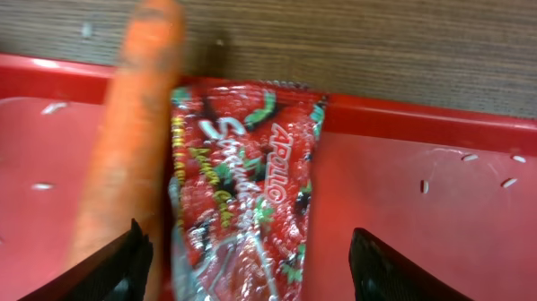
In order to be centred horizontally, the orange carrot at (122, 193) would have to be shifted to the right.
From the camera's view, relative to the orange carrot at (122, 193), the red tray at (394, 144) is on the right.
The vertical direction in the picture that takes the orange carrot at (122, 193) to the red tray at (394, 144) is up.
